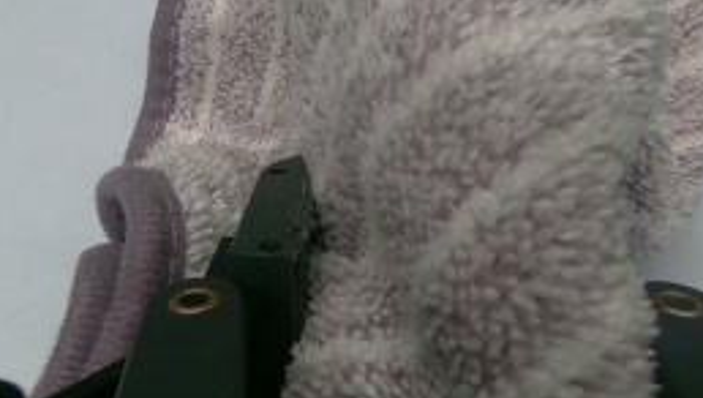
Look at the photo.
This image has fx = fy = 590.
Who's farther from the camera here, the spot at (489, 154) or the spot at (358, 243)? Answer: The spot at (358, 243).
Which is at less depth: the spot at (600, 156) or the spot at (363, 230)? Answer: The spot at (600, 156).
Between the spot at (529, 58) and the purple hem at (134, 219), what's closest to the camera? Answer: The spot at (529, 58).
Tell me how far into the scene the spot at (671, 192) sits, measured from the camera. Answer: Approx. 3.8 inches.
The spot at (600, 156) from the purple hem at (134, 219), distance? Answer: Approx. 2.8 inches.
